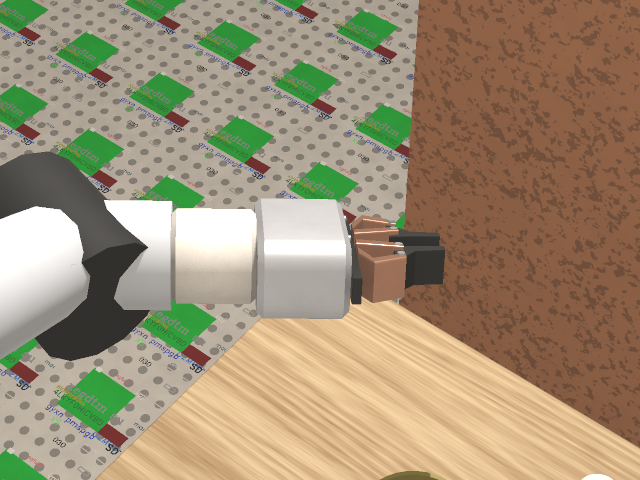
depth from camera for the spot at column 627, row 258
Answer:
Maybe 123.0 cm.
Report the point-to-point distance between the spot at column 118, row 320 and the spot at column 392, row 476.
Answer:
It's about 23.2 cm.
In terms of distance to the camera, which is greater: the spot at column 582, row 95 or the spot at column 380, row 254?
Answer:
It would be the spot at column 582, row 95.
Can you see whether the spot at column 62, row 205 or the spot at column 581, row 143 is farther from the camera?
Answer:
Looks like the spot at column 581, row 143.
